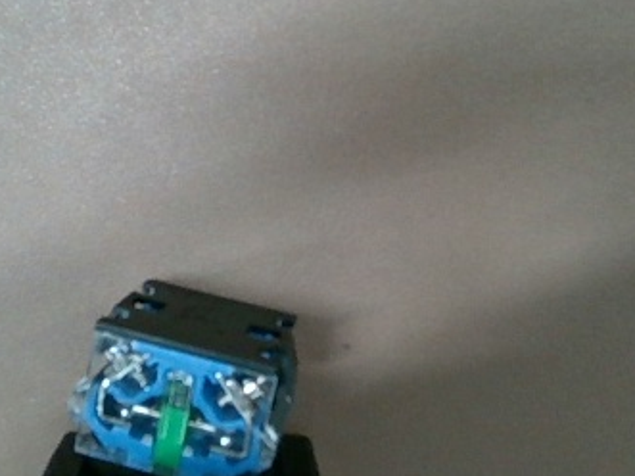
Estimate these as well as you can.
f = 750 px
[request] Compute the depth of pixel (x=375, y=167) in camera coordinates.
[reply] 0.145 m
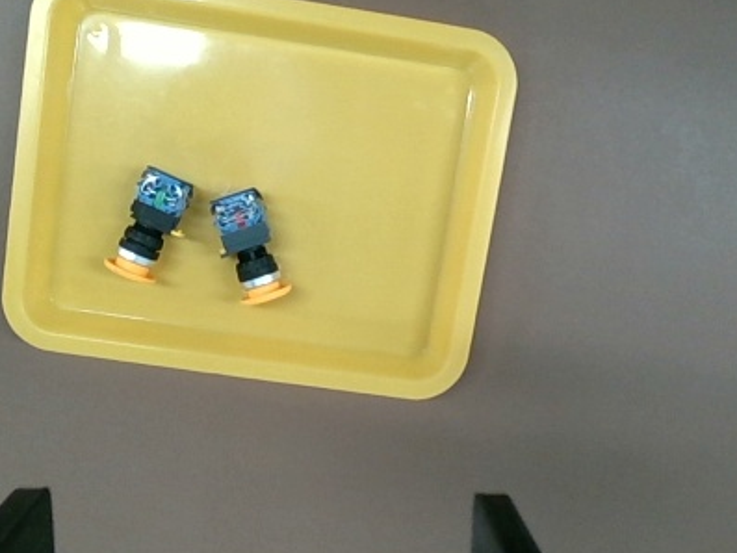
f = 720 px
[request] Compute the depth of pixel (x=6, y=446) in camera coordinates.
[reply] 0.530 m
